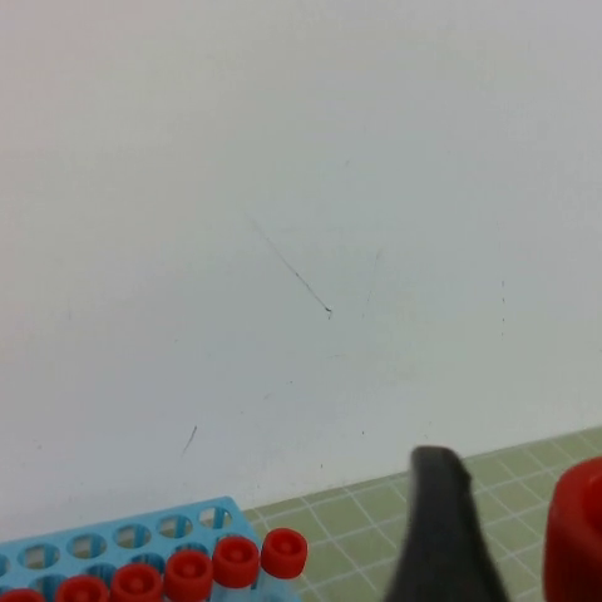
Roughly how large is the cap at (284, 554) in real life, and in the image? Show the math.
Real span ≈ 3.1 cm
Edges: (284, 528), (284, 578)
Span in pixels = 578 - 528 = 50 px
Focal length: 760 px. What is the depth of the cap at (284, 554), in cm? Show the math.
Depth = focal length × real span / span in pixels = 760 × 3.1 / 50 = 47.1 cm
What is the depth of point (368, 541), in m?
0.664
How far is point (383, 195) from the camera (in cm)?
59.8
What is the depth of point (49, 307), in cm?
49.9
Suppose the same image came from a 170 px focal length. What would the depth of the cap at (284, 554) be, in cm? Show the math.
Depth = focal length × real span / span in pixels = 170 × 3.1 / 50 = 10.5 cm
